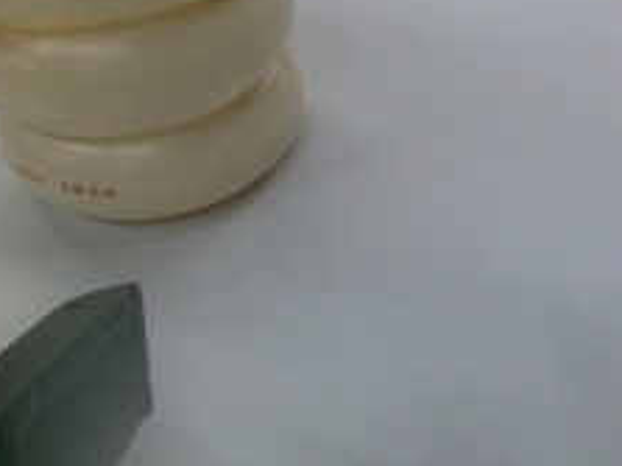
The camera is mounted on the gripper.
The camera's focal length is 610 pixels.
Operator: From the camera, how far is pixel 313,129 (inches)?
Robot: 9.0 in
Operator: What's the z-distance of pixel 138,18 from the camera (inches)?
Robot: 6.2 in
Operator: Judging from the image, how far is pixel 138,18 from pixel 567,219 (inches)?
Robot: 5.3 in
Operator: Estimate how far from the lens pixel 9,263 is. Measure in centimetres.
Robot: 19.4 cm
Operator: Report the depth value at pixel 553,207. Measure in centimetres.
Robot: 18.9 cm
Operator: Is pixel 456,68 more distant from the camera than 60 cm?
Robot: nope
